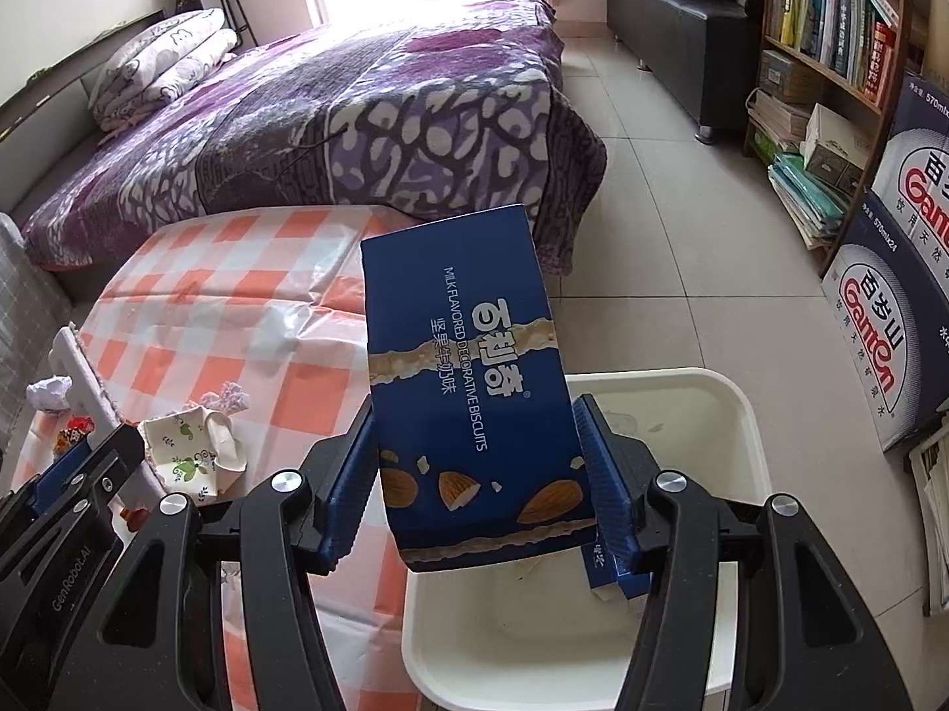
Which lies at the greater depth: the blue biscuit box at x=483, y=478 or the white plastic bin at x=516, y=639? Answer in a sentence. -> The white plastic bin sits farther back.
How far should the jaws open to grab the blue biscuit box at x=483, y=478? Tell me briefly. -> About 52 millimeters.
